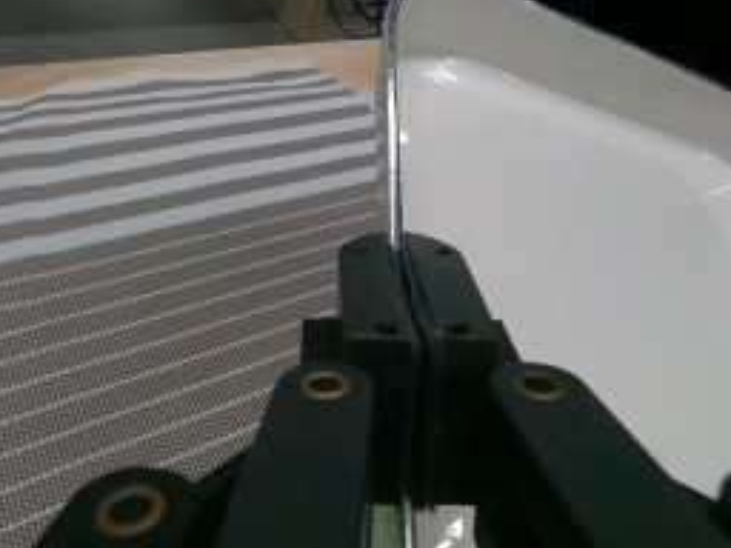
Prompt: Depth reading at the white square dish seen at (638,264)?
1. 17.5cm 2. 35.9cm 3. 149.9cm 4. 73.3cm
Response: 1

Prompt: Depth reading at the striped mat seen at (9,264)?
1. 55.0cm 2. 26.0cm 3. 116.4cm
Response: 2

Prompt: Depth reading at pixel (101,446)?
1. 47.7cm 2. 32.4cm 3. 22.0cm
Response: 3

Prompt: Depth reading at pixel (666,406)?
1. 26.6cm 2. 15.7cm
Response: 2

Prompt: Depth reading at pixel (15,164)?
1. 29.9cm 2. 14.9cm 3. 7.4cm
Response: 1

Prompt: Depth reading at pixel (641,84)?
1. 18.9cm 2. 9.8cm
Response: 1

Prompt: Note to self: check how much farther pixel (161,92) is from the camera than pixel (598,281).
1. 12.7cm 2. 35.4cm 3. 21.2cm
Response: 3

